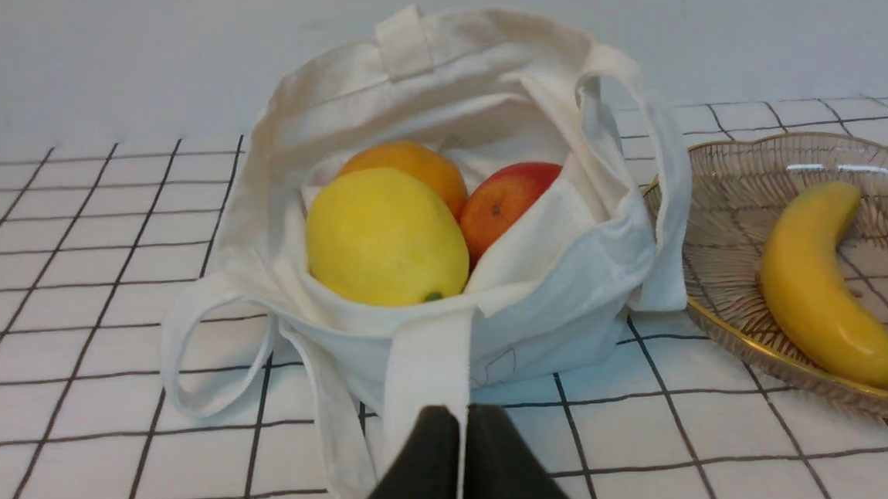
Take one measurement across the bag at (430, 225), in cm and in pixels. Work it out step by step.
Real size: about 24.7 cm
Opposite edges: (165, 387), (651, 92)
Size in the image = sqrt((651 - 165)^2 + (387 - 92)^2) = 569 px
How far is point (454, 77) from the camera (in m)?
0.37
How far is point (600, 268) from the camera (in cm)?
27.7
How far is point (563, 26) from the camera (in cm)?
33.4
